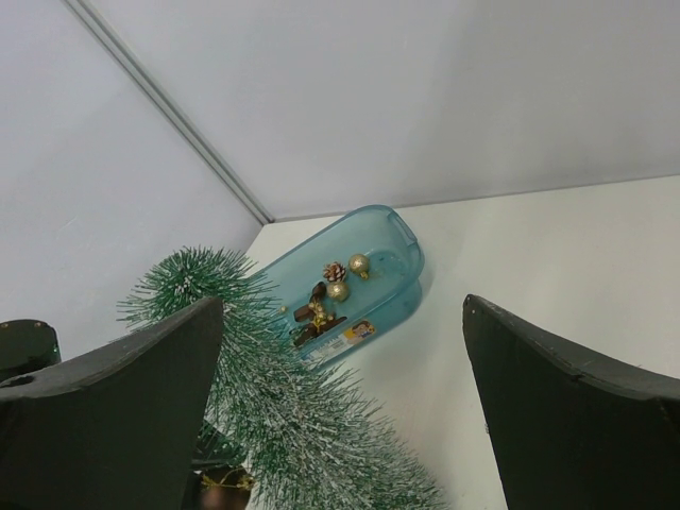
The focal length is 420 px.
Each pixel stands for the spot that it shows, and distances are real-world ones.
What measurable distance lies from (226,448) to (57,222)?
2.153 feet

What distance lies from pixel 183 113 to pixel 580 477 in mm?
1020

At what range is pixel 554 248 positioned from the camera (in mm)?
587

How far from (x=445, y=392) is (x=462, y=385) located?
2.4cm

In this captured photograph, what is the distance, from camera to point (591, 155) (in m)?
0.613

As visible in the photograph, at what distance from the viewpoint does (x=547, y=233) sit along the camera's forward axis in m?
0.610

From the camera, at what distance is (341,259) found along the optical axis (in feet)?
2.606

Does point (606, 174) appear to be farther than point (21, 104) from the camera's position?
No

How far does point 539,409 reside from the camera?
0.299 feet

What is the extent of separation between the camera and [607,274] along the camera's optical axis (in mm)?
518

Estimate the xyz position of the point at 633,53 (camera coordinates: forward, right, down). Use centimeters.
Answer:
(49.5, 34.8, -24.5)

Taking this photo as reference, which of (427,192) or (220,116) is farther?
(220,116)

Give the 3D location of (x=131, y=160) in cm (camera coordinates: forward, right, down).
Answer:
(88.0, -45.5, -20.5)

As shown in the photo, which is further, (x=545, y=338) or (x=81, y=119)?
(x=81, y=119)

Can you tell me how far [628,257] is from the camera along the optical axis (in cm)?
51.8

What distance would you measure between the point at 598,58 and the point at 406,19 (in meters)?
0.254

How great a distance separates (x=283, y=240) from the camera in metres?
1.005
